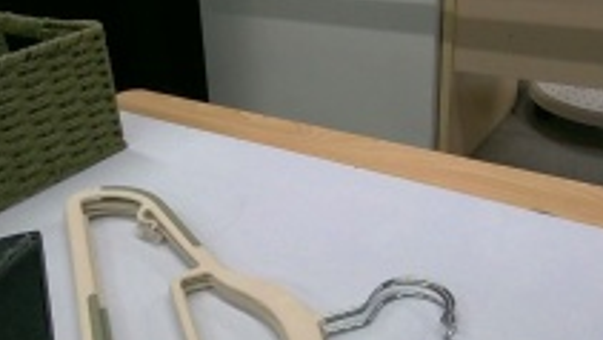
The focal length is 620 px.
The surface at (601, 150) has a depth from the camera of 183 cm.
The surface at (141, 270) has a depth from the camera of 42 cm.
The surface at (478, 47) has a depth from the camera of 155 cm.
